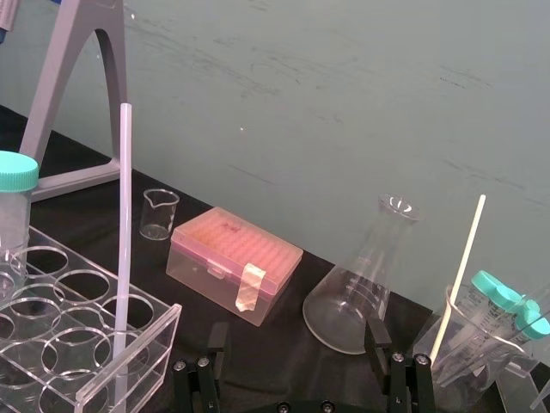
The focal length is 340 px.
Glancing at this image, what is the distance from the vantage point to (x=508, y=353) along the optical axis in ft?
0.892

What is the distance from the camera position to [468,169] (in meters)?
0.617

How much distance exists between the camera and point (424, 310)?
0.451 m

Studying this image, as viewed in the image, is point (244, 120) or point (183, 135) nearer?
point (244, 120)

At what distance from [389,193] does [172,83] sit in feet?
1.759

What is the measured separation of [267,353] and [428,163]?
1.615 feet

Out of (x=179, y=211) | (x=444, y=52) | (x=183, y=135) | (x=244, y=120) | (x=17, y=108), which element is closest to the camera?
(x=179, y=211)

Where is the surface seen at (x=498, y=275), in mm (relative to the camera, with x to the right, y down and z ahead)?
(430, 124, 654)

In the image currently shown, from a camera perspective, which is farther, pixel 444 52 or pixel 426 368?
pixel 444 52

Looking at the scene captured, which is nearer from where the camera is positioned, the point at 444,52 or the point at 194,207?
the point at 194,207

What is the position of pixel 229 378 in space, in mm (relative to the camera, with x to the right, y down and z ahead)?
(-40, 136, 276)

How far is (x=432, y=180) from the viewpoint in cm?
64.4

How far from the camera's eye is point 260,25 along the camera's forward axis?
0.662 meters

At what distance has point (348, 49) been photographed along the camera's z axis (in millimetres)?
624

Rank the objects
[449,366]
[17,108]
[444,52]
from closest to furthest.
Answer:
1. [449,366]
2. [444,52]
3. [17,108]

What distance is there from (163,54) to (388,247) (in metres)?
0.684

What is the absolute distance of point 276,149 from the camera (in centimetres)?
73.2

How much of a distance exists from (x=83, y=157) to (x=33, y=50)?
1.889 feet

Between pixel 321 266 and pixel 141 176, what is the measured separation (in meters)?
0.308

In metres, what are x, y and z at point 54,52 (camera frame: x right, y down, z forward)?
(-0.226, -0.161, 0.339)

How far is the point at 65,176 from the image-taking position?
0.421 meters

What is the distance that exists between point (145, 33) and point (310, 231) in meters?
0.576

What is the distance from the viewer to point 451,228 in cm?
65.9
